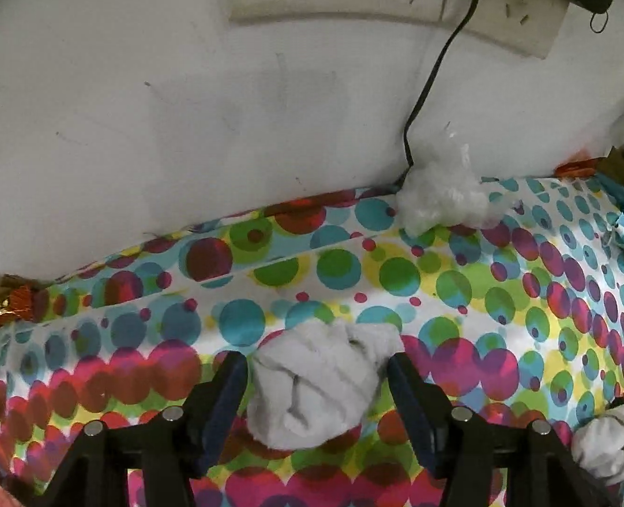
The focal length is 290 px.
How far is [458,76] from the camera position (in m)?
0.12

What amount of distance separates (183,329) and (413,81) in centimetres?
17.2

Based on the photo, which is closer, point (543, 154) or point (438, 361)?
point (438, 361)

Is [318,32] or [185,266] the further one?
[185,266]

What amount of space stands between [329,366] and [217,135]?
11.1cm

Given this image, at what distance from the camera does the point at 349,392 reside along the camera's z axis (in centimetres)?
9.8

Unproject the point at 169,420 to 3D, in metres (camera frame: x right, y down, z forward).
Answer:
(-0.042, 0.047, 0.065)

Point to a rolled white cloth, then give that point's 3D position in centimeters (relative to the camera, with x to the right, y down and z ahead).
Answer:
[318,387], at (0.2, 4.9, 9.7)

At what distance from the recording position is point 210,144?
0.12 m

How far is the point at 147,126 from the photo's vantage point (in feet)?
0.34

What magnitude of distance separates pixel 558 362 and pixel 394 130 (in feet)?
0.59

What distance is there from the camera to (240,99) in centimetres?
10.9

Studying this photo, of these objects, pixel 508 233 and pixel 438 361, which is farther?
pixel 508 233

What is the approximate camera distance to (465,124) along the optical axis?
0.481ft

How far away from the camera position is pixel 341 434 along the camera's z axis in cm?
11.3

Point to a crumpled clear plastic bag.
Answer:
[444,195]

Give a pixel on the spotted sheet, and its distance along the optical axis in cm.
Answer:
(485, 292), 15.0 cm

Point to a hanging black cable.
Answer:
(430,78)

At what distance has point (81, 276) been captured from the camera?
15.1cm

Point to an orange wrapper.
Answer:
(12, 306)

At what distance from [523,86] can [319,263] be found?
17.4 cm

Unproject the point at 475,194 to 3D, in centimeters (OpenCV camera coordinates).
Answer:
(9.8, -3.8, 15.1)
